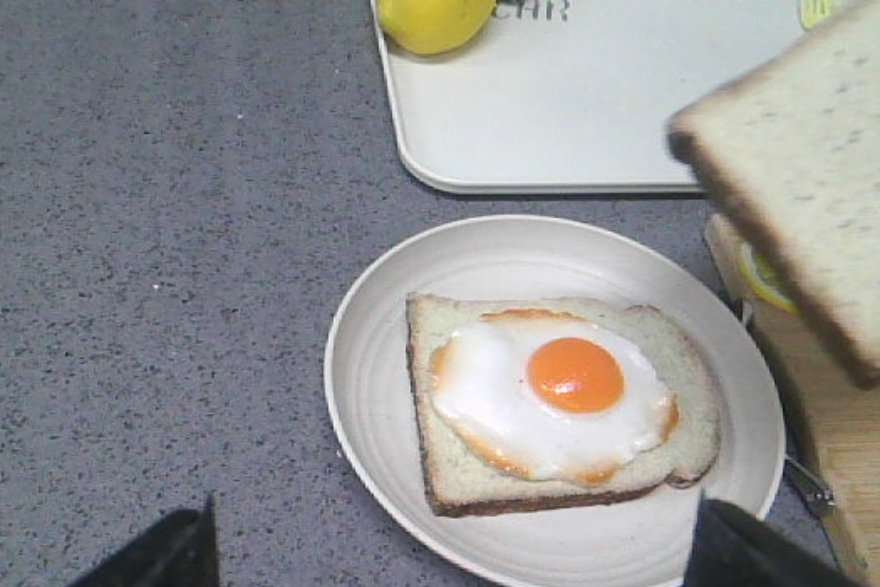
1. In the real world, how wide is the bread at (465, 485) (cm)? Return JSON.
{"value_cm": 13.6}
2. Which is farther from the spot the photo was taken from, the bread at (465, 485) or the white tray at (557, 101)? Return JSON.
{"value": "white tray"}
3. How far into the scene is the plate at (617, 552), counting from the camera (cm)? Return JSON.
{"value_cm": 33.0}
